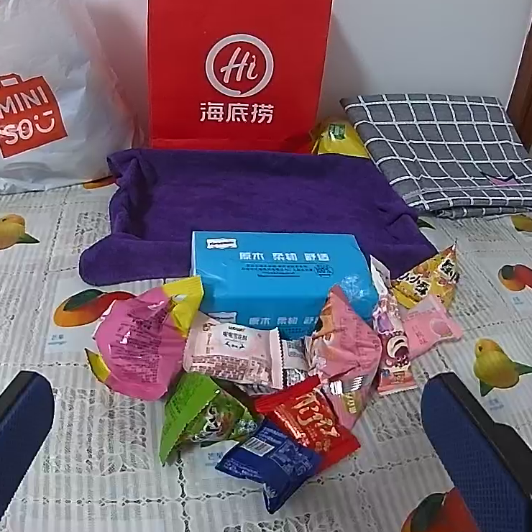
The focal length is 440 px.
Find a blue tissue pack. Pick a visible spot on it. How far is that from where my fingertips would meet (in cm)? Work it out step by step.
Where the fingertips would meet: at (235, 364), depth ~ 13.1 cm
Blue tissue pack: at (259, 281), depth ~ 35.4 cm
Ahead = object depth - fingertip depth = 35.4 - 13.1 = 22.3 cm
Right of the fingertips ~ 1.9 cm
Down from the fingertips ~ -0.9 cm
Straight-line distance = sqrt(ahead**2 + right**2 + down**2) = sqrt(22.3**2 + 1.9**2 + (-0.9)**2) = 22.4 cm
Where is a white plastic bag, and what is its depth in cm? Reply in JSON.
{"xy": [20, 86], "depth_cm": 44.5}
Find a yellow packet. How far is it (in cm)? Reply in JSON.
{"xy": [331, 134], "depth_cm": 62.7}
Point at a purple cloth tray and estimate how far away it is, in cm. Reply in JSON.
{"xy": [172, 193], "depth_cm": 55.1}
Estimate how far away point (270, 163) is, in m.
0.592
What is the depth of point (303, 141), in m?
0.600
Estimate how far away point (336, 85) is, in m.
0.667
